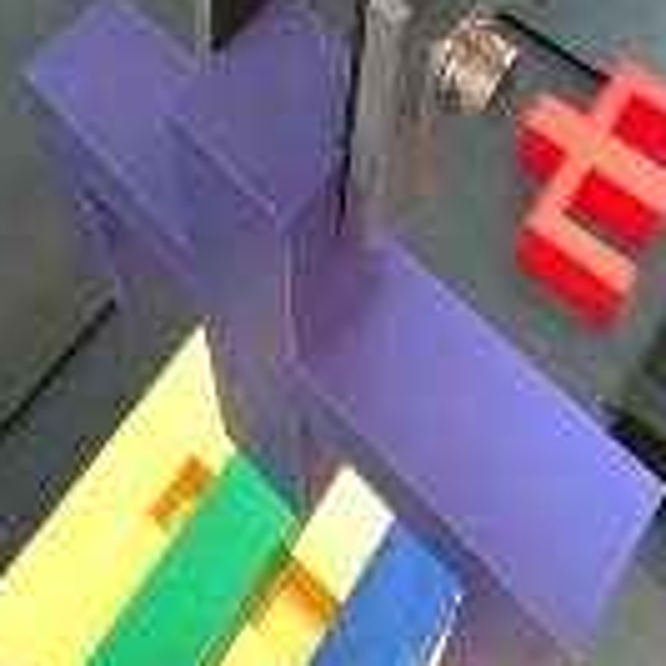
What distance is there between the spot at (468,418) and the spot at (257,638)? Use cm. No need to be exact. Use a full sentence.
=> The estimated distance from the spot at (257,638) to the spot at (468,418) is 23cm.
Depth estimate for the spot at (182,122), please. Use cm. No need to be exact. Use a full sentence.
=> The depth of the spot at (182,122) is 14cm.
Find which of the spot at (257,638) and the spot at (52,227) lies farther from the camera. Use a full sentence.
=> In this photo, of the spot at (257,638) and the spot at (52,227), the more distant one is the spot at (52,227).
